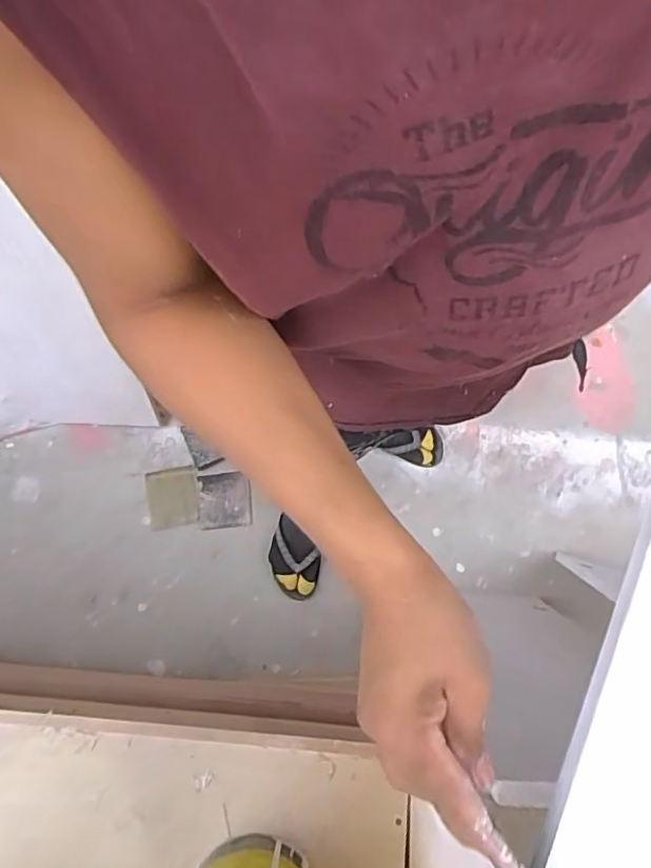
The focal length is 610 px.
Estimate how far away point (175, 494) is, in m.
1.393
